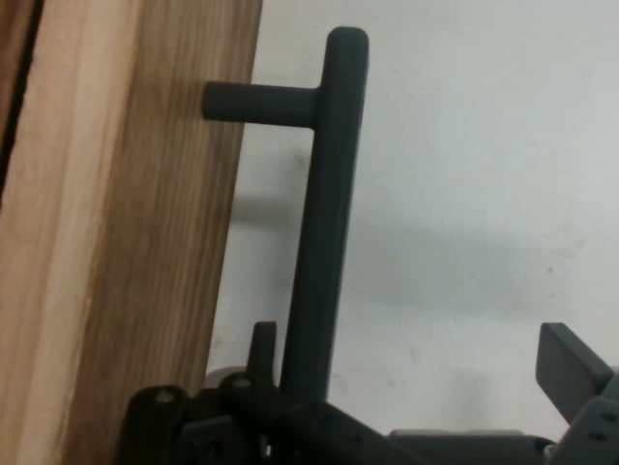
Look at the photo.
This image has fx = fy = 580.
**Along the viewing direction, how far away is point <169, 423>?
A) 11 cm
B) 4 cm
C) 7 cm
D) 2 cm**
A

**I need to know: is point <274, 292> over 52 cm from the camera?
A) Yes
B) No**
B

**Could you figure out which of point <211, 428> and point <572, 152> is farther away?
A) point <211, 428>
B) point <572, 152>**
B

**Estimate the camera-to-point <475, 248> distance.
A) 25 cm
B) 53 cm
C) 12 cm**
A

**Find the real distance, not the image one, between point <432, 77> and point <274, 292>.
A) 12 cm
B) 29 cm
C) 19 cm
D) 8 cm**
A

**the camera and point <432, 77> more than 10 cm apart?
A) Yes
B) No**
A

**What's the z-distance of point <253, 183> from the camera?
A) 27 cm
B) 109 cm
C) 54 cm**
A

